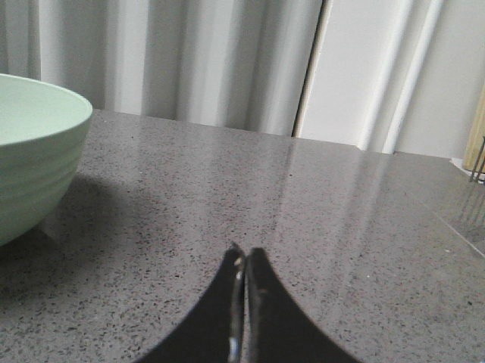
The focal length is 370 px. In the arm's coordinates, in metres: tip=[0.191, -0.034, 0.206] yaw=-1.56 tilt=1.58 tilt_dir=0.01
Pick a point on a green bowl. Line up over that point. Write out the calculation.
Green bowl: at (29, 150)
Going straight down, the gripper lands: below the image
Error right in the image ~ -0.111 m
Error up in the image ~ 0.088 m
Image right, in the arm's axes = (cos(yaw), sin(yaw)) = (cos(-1.56), sin(-1.56)) = (0.011, -1.000)
Image up, in the arm's axes = (-sin(yaw), cos(yaw)) = (1.000, 0.011)
Move = error right * image right + error up * image up = -0.111 * (0.011, -1.000) + 0.088 * (1.000, 0.011) = (0.087, 0.112) m
Target = tip + move = (0.191, -0.034) + (0.087, 0.112) = (0.278, 0.078) m
Length of the move = sqrt(0.087**2 + 0.112**2) = 0.142 m
Already lined up (within 0.02 m)? 0.142 >= 0.02, so no
